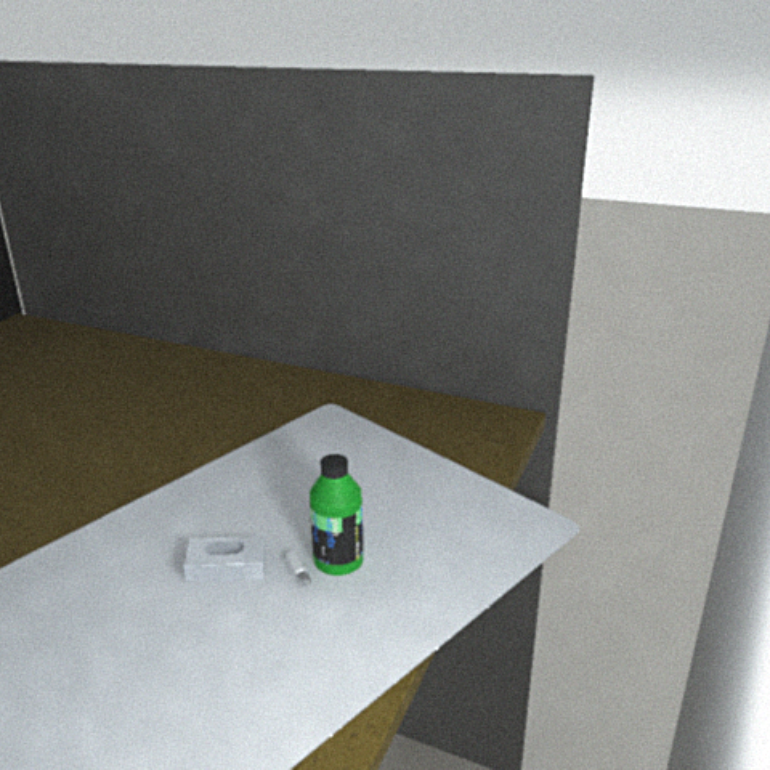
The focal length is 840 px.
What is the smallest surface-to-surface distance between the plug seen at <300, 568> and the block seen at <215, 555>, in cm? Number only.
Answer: 2
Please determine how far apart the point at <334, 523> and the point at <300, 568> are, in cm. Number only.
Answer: 7
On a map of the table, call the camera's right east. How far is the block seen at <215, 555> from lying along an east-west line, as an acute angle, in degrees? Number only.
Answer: 4
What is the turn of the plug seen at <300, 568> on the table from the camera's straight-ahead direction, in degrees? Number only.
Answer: 25
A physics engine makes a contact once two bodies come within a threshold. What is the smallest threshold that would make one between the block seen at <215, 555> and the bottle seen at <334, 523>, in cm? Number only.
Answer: 5
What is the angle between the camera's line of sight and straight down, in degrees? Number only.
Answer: 61
